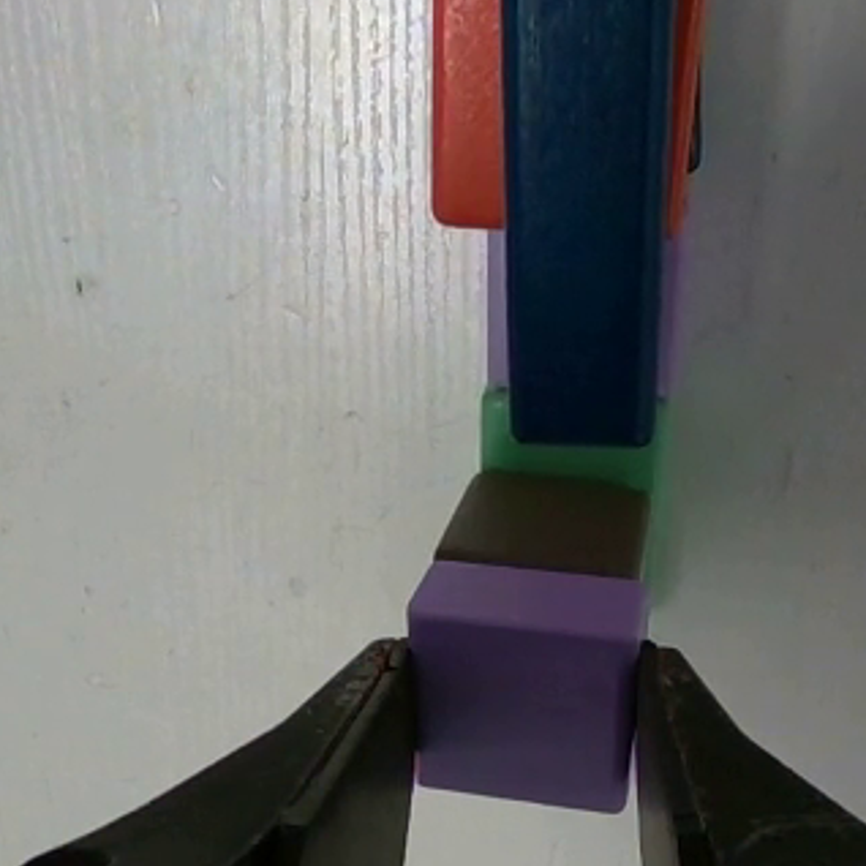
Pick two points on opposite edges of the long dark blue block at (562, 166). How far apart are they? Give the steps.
Real size ≈ 1.4 cm
Endpoints: (507, 166), (665, 166)
Size in the image = 665 − 507 = 158 px
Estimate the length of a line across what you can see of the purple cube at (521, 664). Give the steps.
Real size ≈ 3.2 cm
Endpoints: (509, 796), (531, 571)
Size in the image = √((531 − 509)² + (796 − 571)²) = 226 px
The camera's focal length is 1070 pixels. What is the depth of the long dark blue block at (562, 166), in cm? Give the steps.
Depth = focal length × real size ÷ size in the image = 1070 × 1.4 ÷ 158 = 9.5 cm
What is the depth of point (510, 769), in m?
0.145
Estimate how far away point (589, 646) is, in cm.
13.4
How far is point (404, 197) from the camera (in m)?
0.183
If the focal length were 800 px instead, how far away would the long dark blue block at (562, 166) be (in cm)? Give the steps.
Depth = focal length × real size ÷ size in the image = 800 × 1.4 ÷ 158 = 7.1 cm
